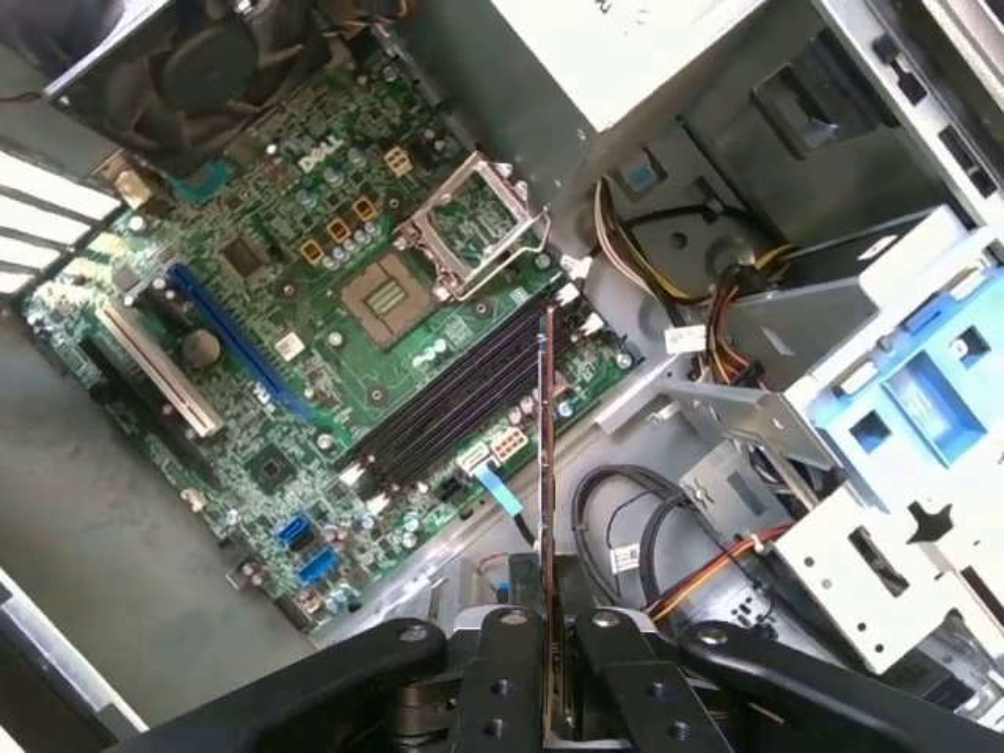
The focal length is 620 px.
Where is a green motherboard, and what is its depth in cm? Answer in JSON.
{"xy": [347, 399], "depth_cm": 34.5}
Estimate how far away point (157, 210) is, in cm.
32.7
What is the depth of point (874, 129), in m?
0.208
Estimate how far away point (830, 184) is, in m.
0.281
